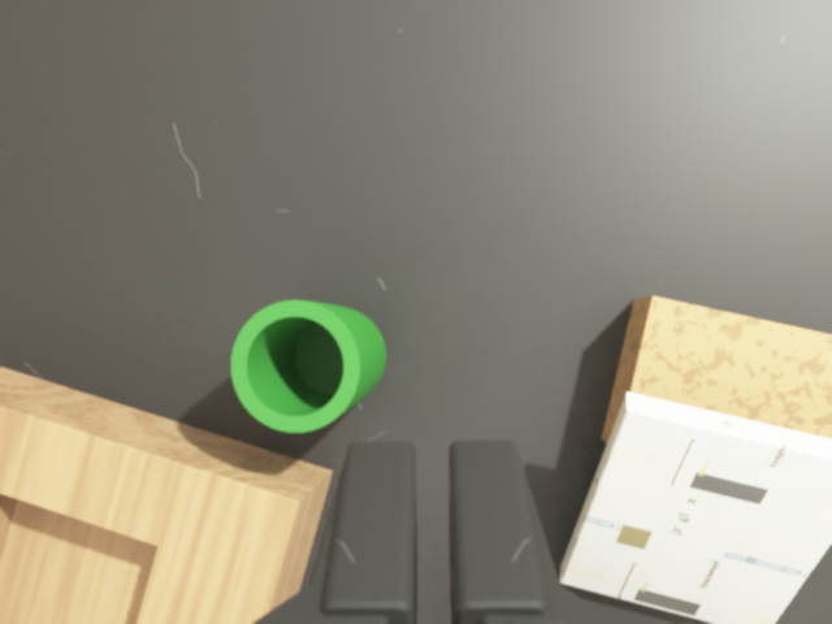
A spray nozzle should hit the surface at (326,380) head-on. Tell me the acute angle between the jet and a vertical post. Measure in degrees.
0
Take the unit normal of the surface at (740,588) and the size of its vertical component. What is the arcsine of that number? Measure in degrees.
55
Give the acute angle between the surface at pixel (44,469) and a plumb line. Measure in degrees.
90
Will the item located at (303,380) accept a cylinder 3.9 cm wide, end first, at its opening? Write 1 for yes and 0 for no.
0
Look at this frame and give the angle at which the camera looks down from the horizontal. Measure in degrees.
83
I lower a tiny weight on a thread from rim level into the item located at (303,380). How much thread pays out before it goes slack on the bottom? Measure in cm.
4.2
